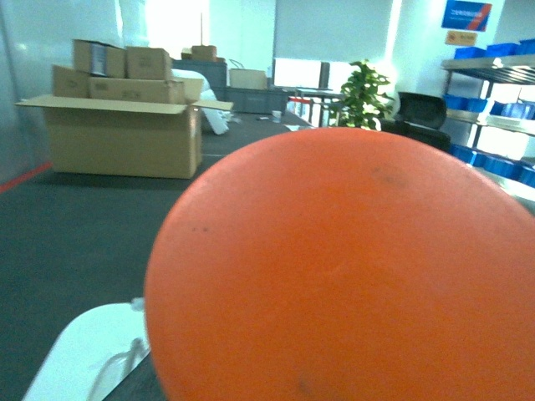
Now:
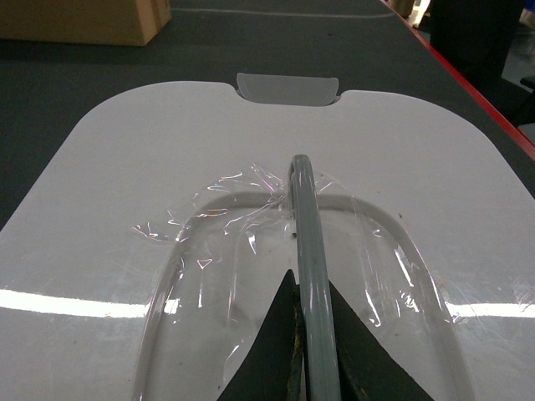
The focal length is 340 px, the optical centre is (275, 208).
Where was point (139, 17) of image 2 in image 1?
[189, 159]
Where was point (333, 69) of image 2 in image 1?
hidden
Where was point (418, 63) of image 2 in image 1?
hidden
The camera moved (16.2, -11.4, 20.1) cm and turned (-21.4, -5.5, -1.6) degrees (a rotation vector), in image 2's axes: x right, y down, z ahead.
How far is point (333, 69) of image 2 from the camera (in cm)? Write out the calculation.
Same point in image 1: hidden, so can't triangulate
Depth by eye ≈ 82.9 cm
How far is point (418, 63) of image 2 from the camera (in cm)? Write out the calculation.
Same point in image 1: hidden, so can't triangulate
Depth by eye ≈ 88.7 cm
